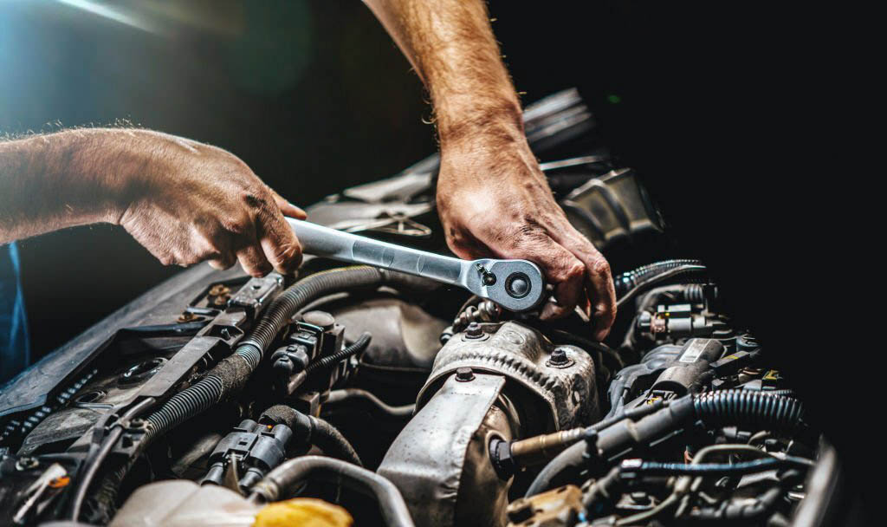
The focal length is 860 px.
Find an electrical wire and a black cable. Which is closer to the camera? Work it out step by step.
Electrical wire: pixel (104, 454), depth ~ 46.3 cm
Black cable: pixel (251, 355), depth ~ 60.2 cm
Comparison: 46.3 < 60.2
Closer: electrical wire
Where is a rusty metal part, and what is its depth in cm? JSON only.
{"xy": [524, 373], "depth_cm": 56.8}
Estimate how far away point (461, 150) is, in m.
0.71
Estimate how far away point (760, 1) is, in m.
0.41
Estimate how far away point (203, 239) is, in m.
0.65
